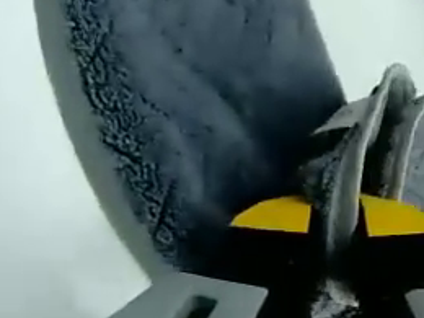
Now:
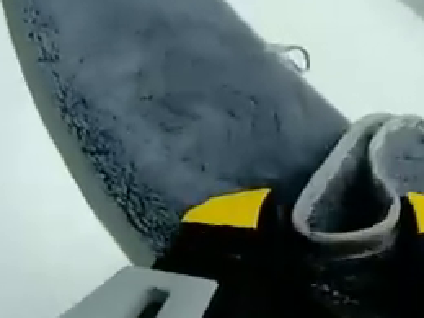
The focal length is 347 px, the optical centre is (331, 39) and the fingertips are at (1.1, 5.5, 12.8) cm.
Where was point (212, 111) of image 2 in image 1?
out of view
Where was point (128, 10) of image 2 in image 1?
out of view
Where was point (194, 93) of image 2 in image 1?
out of view
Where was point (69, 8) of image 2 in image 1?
out of view
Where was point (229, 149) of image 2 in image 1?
[211, 37]
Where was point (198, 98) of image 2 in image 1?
out of view
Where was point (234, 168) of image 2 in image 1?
[209, 62]
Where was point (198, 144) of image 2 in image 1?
[182, 18]
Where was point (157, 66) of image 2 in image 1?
out of view
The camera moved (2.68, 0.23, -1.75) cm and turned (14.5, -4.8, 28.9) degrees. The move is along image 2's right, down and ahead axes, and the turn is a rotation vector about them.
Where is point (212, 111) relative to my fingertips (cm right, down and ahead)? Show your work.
In image 1: out of view, so can't triangulate
Estimated depth ≈ 15.7 cm
Right of the camera ≈ -5.7 cm
Down from the camera ≈ 3.5 cm
Offset = (right, down, depth) − fingertips = (-5.7, 3.5, 15.7) − (1.1, 5.5, 12.8) = (-6.8, -2.0, 2.9) cm
Between the fingers? no
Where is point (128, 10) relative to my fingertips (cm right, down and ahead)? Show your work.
In image 1: out of view, so can't triangulate
Estimated depth ≈ 17.3 cm
Right of the camera ≈ -11.6 cm
Down from the camera ≈ -1.6 cm
Offset = (right, down, depth) − fingertips = (-11.6, -1.6, 17.3) − (1.1, 5.5, 12.8) = (-12.7, -7.1, 4.5) cm
Between the fingers? no
